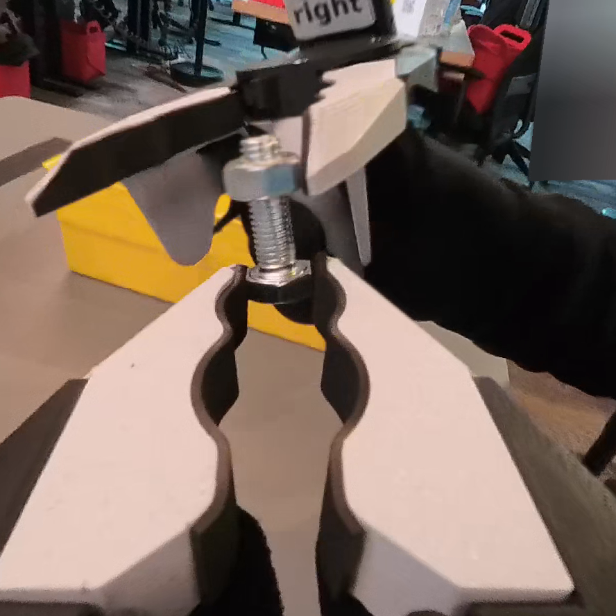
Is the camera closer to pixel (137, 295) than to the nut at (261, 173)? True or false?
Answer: false
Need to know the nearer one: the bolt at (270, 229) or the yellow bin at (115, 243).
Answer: the bolt
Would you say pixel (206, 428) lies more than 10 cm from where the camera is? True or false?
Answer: false
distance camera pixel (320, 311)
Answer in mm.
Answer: roughly 129 mm
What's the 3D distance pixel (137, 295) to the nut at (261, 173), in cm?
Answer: roughly 40.6 cm
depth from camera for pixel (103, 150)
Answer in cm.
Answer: roughly 17.8 cm
